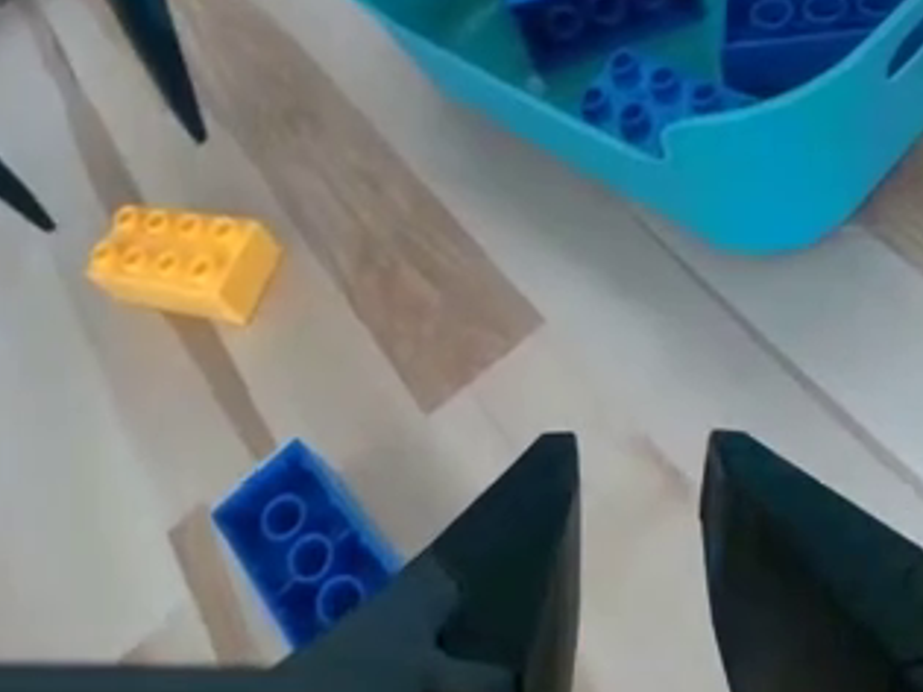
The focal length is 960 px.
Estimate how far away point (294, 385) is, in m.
0.312
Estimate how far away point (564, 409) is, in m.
0.275
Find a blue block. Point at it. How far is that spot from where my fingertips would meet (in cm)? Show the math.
Where the fingertips would meet: at (642, 475), depth ≈ 10.9 cm
Blue block: at (320, 561), depth ≈ 25.7 cm
Ahead = object depth - fingertip depth = 25.7 - 10.9 = 14.8 cm
Right of the fingertips ≈ -7.2 cm
Down from the fingertips ≈ 4.8 cm
Total distance = √(ahead² + right² + down²) = √(14.8² + (-7.2)² + 4.8²) = 17.1 cm
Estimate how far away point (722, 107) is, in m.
0.293
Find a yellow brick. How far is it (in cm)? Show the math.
Position in the image: (177, 262)
Edges: (175, 312), (192, 211)
Size in pixels = √((192 - 175)² + (312 - 211)²) = 102 px
Actual size ≈ 3.6 cm
Distance = focal length · actual size / size in pixels = 960 · 3.6 / 102 = 33.9 cm
